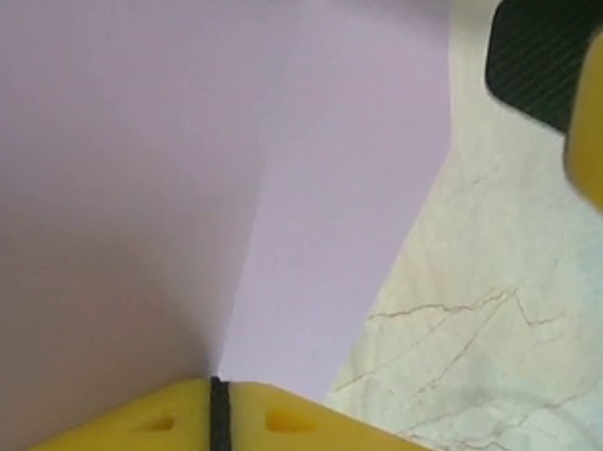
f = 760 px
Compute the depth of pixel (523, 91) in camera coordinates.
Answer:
roughly 11.1 centimeters
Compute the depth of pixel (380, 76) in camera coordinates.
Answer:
roughly 13.2 centimeters
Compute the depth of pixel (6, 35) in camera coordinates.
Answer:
roughly 7.7 centimeters
